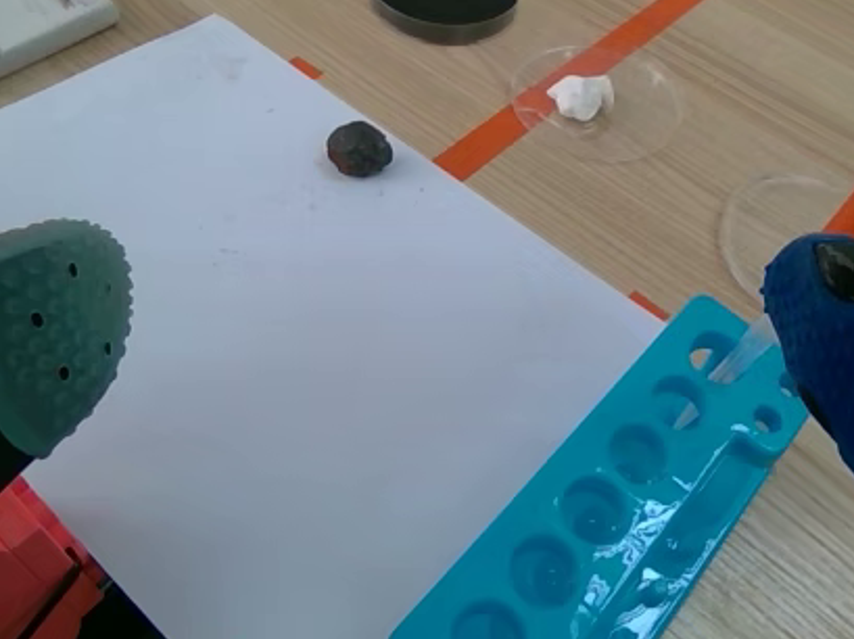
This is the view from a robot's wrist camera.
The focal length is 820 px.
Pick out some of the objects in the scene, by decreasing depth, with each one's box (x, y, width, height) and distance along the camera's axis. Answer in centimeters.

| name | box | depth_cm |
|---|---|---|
| clear petri dish | [509, 46, 176, 117] | 43.7 |
| white chunk | [547, 75, 67, 48] | 41.7 |
| dark rock | [326, 121, 67, 57] | 37.1 |

